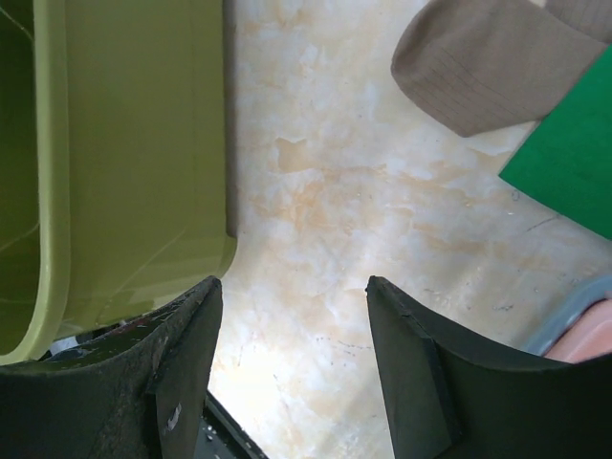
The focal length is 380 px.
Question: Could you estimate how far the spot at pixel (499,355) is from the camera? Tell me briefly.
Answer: 2.9 in.

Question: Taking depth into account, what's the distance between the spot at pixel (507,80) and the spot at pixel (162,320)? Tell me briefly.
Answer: Approximately 8.8 in.

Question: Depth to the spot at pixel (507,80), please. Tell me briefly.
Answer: About 8.4 in from the camera.

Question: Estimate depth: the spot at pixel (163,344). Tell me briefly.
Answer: Somewhere near 3.3 in.

